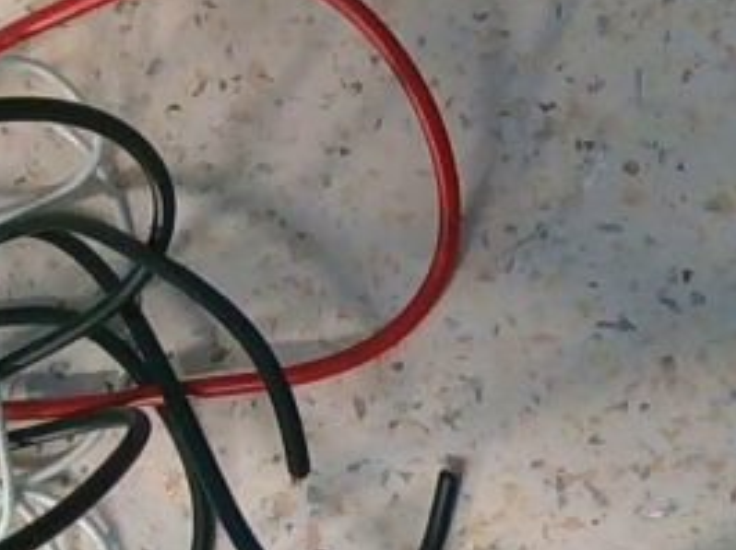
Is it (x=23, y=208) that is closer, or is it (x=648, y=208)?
(x=648, y=208)

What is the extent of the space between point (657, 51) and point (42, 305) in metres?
0.11

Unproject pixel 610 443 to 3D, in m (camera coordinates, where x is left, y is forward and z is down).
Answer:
(-0.035, 0.153, 0.024)

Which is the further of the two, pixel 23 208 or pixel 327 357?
pixel 23 208

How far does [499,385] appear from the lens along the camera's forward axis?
0.524ft

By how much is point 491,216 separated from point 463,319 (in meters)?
0.02

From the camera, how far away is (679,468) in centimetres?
14.9

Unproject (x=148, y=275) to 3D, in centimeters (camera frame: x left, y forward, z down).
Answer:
(3.4, 17.2, 0.0)

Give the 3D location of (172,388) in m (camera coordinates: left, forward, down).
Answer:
(0.029, 0.170, 0.017)

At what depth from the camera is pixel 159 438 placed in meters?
0.18

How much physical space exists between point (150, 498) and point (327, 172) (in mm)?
61

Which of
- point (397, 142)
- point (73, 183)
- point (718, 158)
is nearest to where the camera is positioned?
point (718, 158)

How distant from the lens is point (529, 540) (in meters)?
0.16

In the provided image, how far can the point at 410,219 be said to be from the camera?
16.7cm

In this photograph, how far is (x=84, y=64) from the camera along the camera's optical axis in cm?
19.4

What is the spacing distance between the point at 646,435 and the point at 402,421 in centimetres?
3.7

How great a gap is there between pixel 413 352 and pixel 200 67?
61mm

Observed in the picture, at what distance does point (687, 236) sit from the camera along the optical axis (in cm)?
15.0

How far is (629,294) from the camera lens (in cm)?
15.3

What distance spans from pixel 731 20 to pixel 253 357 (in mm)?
84

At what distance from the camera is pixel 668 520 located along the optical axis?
0.15m

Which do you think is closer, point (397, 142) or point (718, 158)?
point (718, 158)

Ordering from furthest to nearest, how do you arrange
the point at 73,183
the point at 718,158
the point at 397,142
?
the point at 73,183 > the point at 397,142 > the point at 718,158
